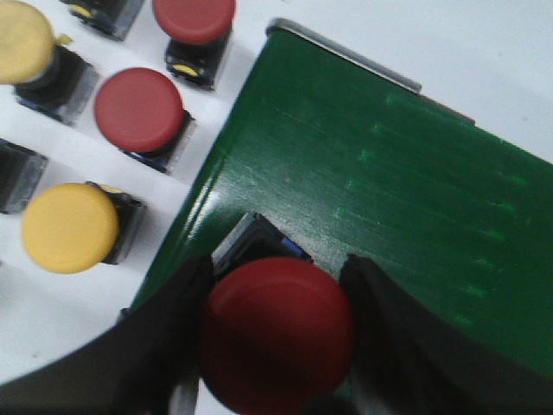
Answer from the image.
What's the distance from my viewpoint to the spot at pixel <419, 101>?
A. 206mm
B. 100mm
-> A. 206mm
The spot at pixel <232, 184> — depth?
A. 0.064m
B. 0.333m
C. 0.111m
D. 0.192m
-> D. 0.192m
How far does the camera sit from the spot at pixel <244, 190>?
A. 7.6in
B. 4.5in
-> A. 7.6in
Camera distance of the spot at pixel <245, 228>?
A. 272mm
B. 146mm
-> B. 146mm
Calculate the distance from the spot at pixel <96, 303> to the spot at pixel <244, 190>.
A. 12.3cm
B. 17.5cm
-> A. 12.3cm
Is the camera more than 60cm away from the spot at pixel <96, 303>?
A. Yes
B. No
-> B. No
